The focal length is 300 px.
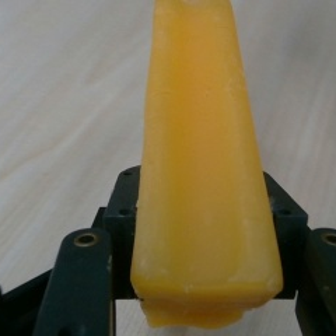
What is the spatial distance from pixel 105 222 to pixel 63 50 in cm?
19.9

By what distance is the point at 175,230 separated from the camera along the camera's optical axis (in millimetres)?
69

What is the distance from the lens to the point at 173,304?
68 mm

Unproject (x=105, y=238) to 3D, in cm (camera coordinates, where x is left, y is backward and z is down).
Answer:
(1.5, -7.3, 1.7)

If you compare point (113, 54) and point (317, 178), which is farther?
point (113, 54)

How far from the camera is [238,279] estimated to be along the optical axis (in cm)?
6.4

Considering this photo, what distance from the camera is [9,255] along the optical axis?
151mm

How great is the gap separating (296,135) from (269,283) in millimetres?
139

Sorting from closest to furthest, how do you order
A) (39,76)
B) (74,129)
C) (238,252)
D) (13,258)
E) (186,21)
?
(238,252) → (186,21) → (13,258) → (74,129) → (39,76)

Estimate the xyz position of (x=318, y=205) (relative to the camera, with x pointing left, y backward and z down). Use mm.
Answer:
(-78, -158, 19)

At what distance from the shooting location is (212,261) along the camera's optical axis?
66 mm

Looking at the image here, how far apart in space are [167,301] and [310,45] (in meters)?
0.228

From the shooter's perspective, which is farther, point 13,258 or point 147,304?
point 13,258

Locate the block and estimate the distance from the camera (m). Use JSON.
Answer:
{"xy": [202, 156], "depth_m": 0.080}

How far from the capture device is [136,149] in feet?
0.598

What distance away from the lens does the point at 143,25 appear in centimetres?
24.9

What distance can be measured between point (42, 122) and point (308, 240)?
6.96 inches

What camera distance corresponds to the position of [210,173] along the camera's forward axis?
77mm
